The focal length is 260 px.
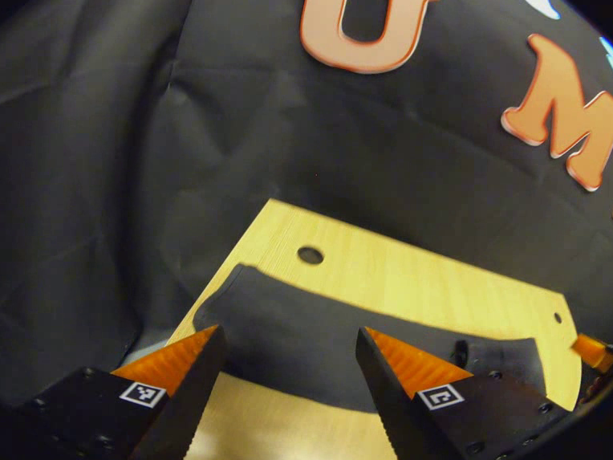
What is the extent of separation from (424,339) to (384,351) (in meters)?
0.333

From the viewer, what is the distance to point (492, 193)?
485 millimetres

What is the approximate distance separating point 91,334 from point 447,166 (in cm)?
97.1

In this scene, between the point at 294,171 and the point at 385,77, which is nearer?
the point at 385,77

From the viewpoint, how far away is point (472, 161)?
1.513ft

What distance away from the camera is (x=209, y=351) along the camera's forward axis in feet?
0.389

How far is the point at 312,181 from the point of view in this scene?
0.629 meters

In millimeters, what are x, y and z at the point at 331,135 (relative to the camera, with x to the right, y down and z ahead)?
(59, -241, 539)

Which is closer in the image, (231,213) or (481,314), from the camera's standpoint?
(481,314)

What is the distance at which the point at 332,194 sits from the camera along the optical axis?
2.095 feet

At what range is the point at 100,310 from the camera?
45.0 centimetres

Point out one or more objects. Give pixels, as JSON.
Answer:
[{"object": "light wooden table", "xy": [407, 274]}]

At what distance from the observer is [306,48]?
41.0cm

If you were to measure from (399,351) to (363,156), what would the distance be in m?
0.512

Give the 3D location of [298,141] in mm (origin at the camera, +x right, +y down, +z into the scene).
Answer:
(-18, -235, 569)

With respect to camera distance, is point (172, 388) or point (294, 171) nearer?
point (172, 388)

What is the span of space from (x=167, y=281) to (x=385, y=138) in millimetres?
716

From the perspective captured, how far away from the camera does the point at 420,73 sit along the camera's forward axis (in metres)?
0.385
